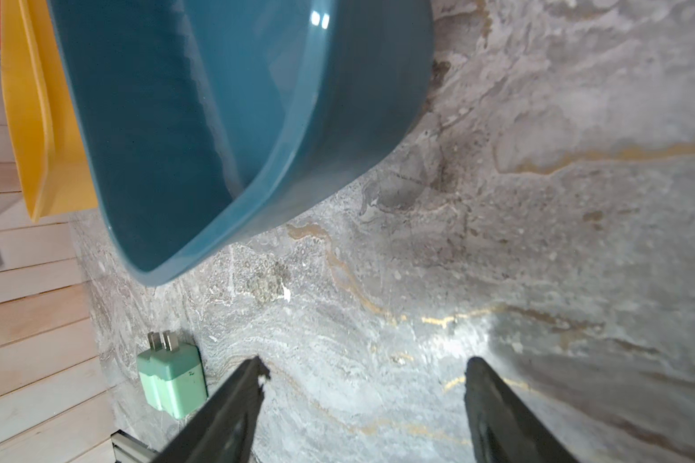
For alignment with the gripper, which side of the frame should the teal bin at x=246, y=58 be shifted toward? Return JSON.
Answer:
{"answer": "right"}
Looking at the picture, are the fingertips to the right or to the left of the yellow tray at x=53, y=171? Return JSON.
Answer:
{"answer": "right"}
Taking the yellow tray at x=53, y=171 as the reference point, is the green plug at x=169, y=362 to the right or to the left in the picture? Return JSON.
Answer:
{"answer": "right"}
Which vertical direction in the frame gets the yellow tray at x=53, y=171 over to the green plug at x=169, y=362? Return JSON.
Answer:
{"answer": "down"}
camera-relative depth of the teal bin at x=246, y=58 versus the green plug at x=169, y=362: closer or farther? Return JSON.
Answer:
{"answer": "closer"}
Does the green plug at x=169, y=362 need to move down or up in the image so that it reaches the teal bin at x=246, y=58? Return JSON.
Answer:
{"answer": "up"}
